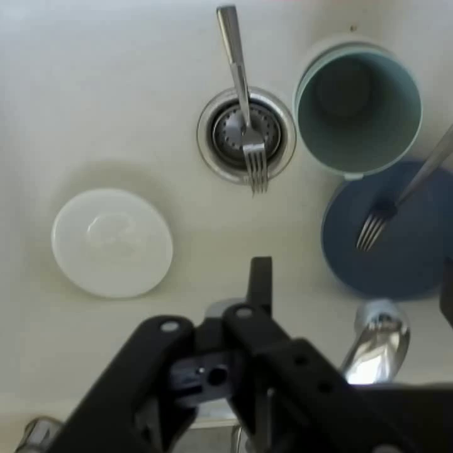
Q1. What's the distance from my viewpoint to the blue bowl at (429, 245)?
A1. 20.4 inches

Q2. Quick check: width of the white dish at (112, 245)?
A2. 5.4 inches

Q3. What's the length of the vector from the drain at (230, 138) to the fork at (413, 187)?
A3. 8.2 inches

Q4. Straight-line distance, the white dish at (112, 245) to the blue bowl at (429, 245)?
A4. 14.3 inches

